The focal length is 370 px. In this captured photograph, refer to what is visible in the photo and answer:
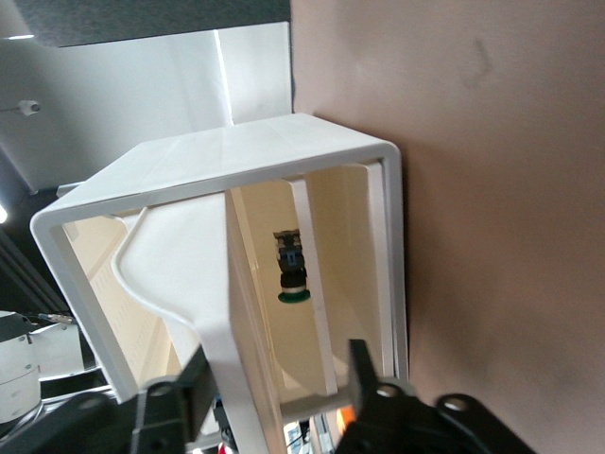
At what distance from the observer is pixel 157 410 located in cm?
10.5

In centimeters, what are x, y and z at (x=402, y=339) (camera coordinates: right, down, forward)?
(10.1, 11.2, 38.0)

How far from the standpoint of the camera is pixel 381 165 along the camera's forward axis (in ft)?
1.019

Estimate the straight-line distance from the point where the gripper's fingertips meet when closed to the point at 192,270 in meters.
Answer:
0.065

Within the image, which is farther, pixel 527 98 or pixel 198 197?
pixel 198 197

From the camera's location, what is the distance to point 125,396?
1.098ft

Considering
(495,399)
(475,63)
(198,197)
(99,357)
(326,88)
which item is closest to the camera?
(475,63)

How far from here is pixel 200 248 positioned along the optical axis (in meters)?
0.204

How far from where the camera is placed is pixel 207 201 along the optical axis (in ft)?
0.911

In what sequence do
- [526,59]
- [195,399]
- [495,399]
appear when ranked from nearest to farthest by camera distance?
[195,399] → [526,59] → [495,399]

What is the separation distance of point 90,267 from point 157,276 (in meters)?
0.186

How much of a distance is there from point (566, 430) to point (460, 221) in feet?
0.421

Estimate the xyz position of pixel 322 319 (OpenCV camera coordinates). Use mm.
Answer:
(17, 86, 357)

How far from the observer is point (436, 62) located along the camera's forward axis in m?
0.242

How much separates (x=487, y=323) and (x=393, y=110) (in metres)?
0.187

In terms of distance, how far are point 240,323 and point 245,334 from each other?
13mm

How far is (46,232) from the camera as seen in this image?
0.271 meters

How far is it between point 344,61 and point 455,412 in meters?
0.398

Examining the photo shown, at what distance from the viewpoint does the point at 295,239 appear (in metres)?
0.395

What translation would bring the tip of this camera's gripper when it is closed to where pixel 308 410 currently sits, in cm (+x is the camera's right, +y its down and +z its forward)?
(1.4, 13.5, 23.6)

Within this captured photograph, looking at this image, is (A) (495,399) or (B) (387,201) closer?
(A) (495,399)

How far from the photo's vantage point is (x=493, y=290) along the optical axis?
0.740 ft

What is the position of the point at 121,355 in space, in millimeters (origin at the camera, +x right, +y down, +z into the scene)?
(-169, 114, 334)

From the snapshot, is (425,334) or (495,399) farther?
(425,334)

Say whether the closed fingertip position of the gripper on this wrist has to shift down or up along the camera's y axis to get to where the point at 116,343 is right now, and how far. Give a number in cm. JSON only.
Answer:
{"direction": "down", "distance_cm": 4.0}

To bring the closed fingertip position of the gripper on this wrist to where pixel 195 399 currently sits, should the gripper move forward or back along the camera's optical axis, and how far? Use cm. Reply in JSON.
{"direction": "back", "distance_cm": 3.6}

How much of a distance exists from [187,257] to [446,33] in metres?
0.205
